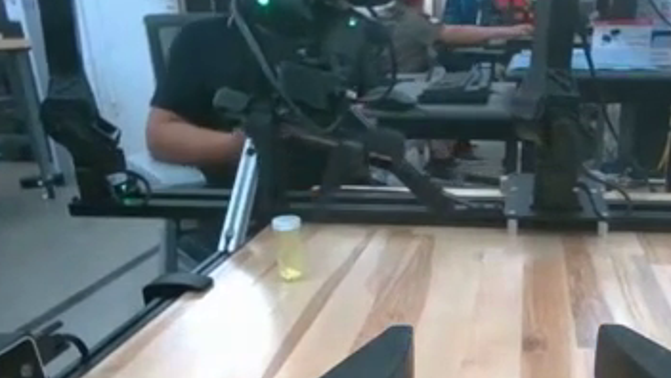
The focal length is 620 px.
**Question:** how far away is the spot at <580, 289> from the spot at <446, 357>
Measure in cm. Just the number.
**Answer:** 18

**Question:** How far is the spot at <245, 105> from where the picture was taken, in cm? Just the number.
**Answer:** 62

**Question:** I'd like to know the distance between the spot at <98, 239> and the spot at <245, 105>. Measure in cm. Just the number.
**Answer:** 319

**Question:** Which has the larger distance to the camera, the spot at <394, 126> or the spot at <446, 357>?
**Answer:** spot at <394, 126>

**Question:** The spot at <129, 60> is how far from the camera, in cm? Just the number.
**Answer:** 407

**Question:** Give me the range from the camera to the spot at <499, 119>. Measure in cm. Just the number.
**Answer:** 123

**Question:** Do you think the spot at <98, 239> or the spot at <580, 289> is closer to the camera?
**Answer:** spot at <580, 289>

**Question:** Can you measure the spot at <499, 119> to the spot at <394, 126>, in cm? Just the number.
**Answer:** 22

